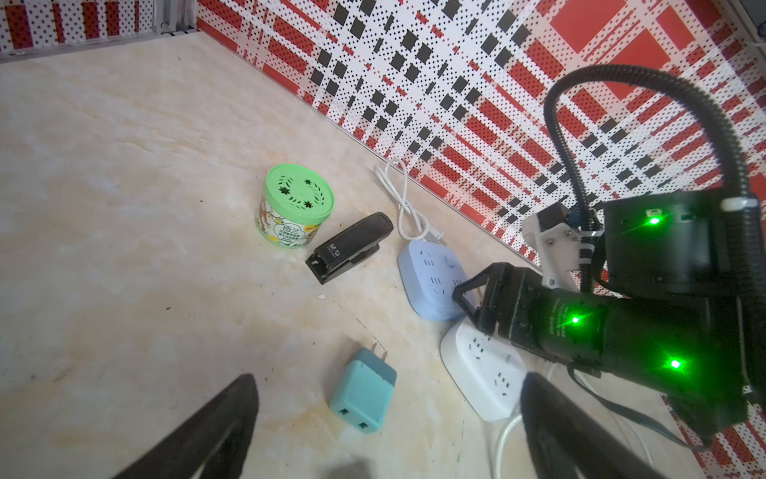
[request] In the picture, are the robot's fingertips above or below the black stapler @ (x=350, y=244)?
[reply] Below
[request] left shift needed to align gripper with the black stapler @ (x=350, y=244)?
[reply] Yes
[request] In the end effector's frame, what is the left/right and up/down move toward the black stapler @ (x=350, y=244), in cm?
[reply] Left by 3.6 cm; down by 4.4 cm
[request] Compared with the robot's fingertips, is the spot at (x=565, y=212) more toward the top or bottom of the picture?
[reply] Top
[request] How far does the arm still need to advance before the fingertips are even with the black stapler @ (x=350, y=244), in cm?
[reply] About 18.4 cm
